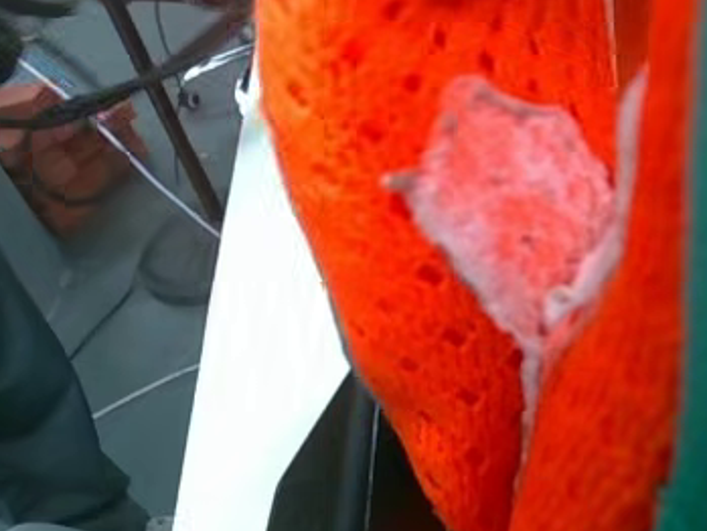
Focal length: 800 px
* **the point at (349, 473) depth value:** 2.4 inches.
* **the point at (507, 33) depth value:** 2.2 inches.
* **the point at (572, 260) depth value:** 2.2 inches.
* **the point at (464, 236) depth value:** 2.2 inches.
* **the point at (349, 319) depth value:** 2.5 inches.
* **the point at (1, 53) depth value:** 11.9 inches.
